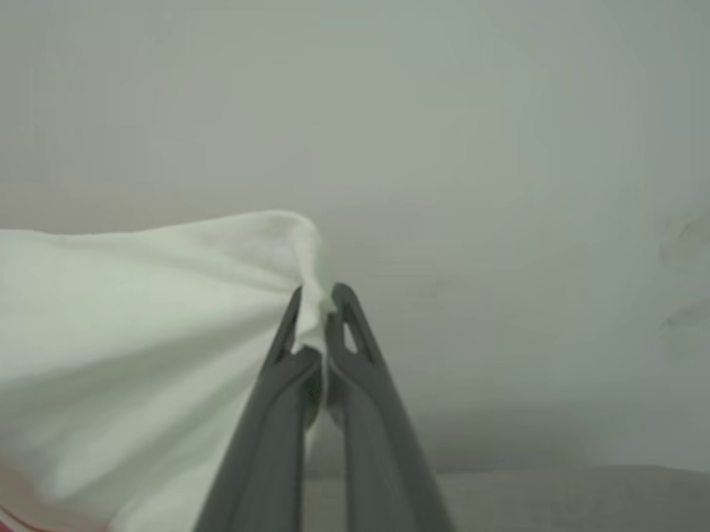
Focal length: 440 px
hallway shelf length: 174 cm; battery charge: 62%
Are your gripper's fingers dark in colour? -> Yes, they're dark grey.
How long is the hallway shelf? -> The hallway shelf is 174 cm long.
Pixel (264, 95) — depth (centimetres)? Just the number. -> 25.8
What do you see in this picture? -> A dark two-fingered gripper is pinching the corner of a white piece of fabric in front of a plain, pale grey-green background.
